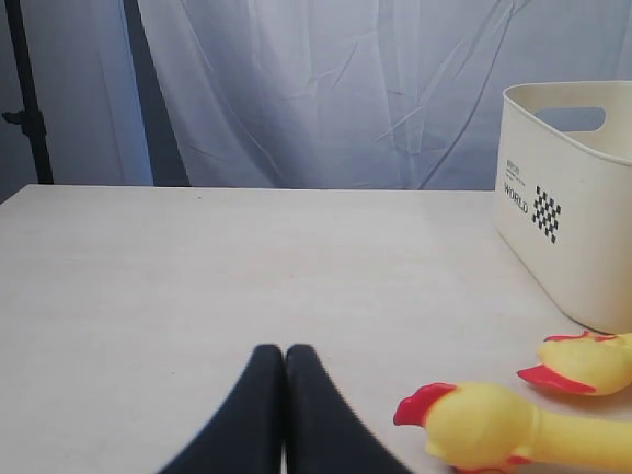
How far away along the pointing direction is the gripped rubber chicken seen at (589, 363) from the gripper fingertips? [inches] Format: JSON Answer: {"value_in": 7.7}
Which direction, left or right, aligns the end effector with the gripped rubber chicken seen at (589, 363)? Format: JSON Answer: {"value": "right"}
